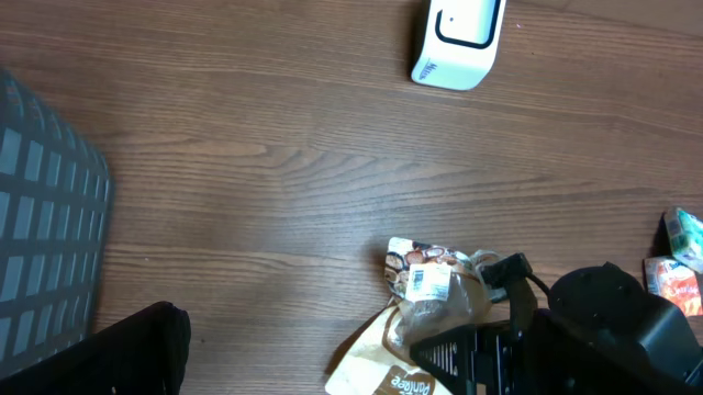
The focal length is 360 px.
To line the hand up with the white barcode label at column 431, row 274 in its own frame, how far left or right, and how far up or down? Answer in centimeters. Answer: Right by 8.6 cm, down by 17.7 cm.
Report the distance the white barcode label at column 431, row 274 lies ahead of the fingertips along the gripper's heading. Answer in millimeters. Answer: About 247 mm.
